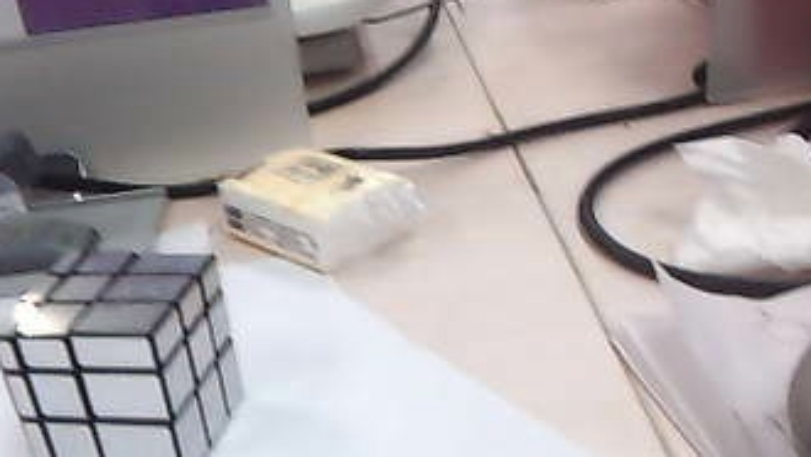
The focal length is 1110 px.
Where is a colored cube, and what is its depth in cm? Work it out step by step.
Location: (119, 362)
Opposite edges: (1, 368), (237, 368)
Apparent size = 237 − 1 = 236 px
True size ≈ 8.1 cm
Depth = focal length × true size ÷ apparent size = 1110 × 8.1 ÷ 236 = 38.1 cm
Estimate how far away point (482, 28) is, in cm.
75.7
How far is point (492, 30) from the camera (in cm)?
74.8
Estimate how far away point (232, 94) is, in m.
0.57
